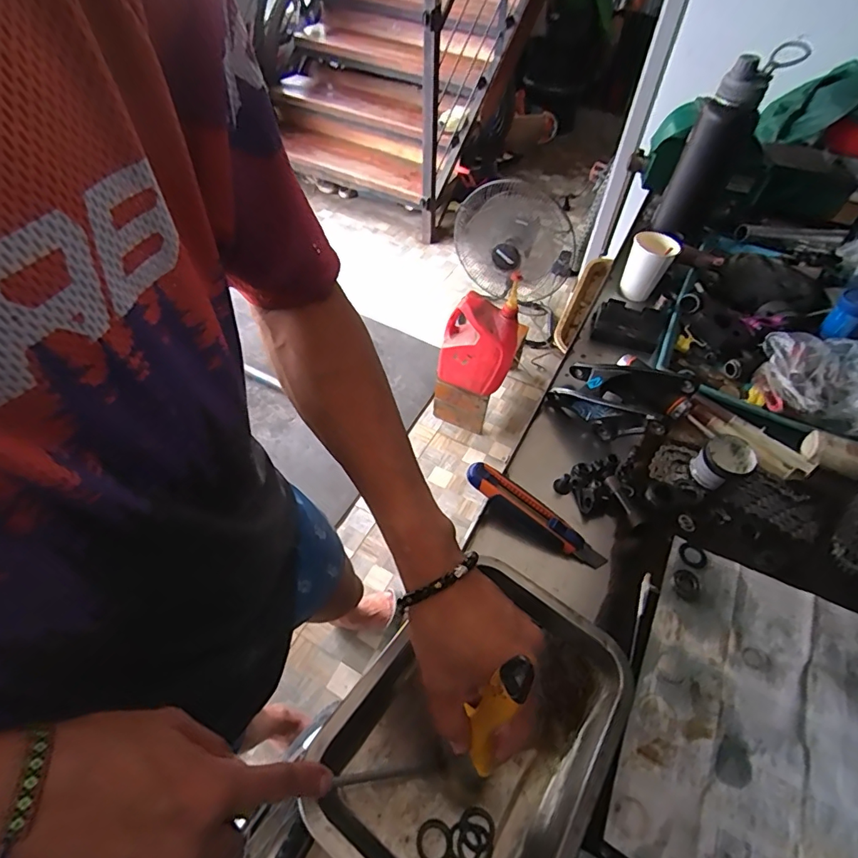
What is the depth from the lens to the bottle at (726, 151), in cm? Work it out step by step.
Edge pixels: (785, 41), (668, 234)
Real size across the line of sight ≈ 39.8 cm
Size in pixels = √((785 − 668)² + (234 − 41)²) = 226 px
Focal length ≈ 480 px
Depth = focal length × real size / size in pixels = 480 × 39.8 / 226 = 84.5 cm
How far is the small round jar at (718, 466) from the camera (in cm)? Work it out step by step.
Edge pixels: (689, 475), (751, 447)
Real size across the line of sight ≈ 8.1 cm
Size in pixels = √((751 − 689)² + (475 − 447)²) = 68 px
Depth = focal length × real size / size in pixels = 480 × 8.1 / 68 = 57.2 cm
